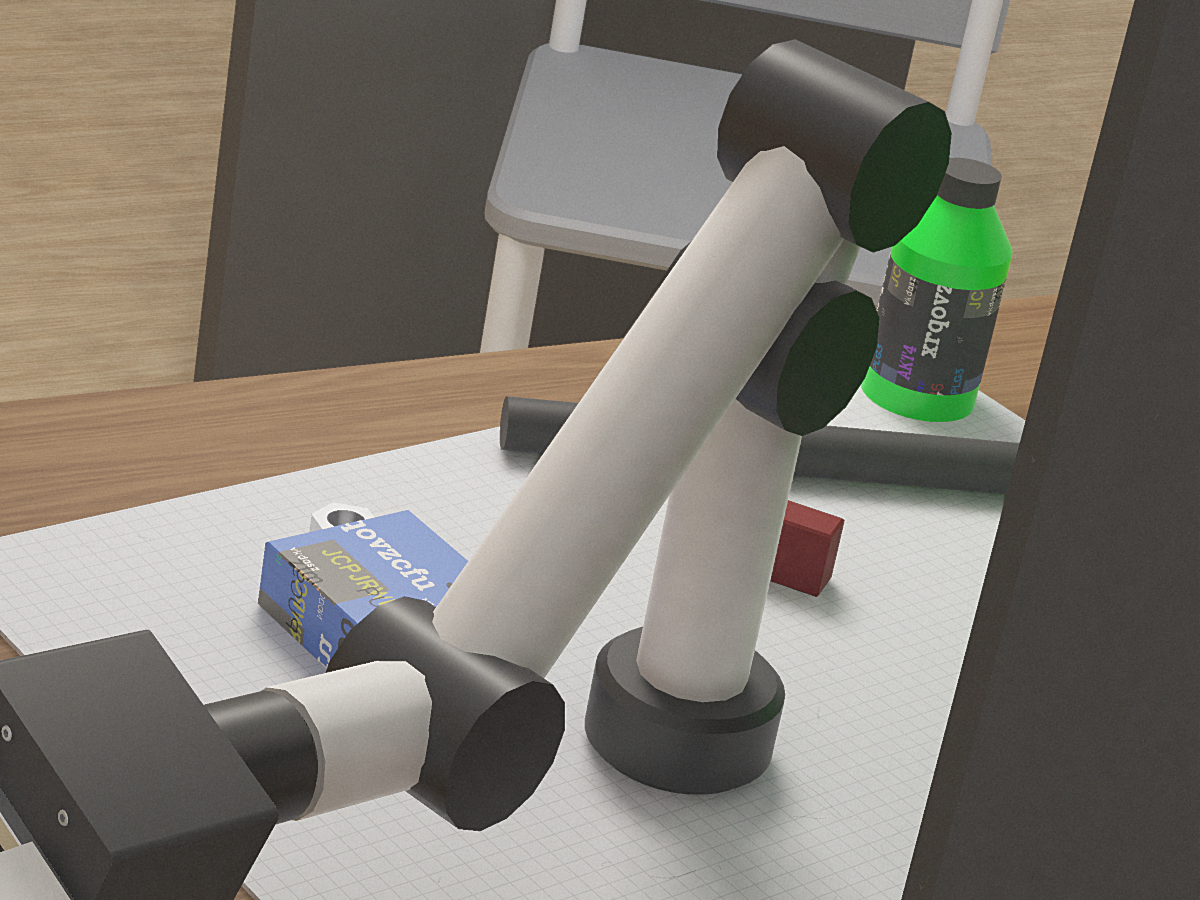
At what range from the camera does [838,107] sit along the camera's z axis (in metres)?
1.053

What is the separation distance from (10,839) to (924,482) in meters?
0.609

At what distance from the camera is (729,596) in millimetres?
1130

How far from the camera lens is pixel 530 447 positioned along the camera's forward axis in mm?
1366

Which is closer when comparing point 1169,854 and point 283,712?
point 1169,854

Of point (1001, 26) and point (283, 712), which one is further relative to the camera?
point (1001, 26)

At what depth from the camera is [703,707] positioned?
1.149 m

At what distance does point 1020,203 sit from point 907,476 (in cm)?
257.8

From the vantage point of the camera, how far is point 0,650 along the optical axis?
1173mm

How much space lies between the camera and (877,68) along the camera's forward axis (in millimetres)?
3190

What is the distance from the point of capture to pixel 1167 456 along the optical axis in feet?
2.322

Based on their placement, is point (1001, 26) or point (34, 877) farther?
point (1001, 26)

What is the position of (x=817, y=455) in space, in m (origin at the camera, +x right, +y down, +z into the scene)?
(0.100, 0.003, 1.385)

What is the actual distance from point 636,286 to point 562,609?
7.122ft

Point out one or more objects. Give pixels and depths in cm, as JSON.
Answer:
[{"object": "block", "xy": [807, 549], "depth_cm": 129.7}]

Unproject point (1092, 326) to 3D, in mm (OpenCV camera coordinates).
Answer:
(106, -27, 649)

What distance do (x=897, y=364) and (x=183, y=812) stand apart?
64.8 centimetres

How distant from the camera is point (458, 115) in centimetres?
295.8
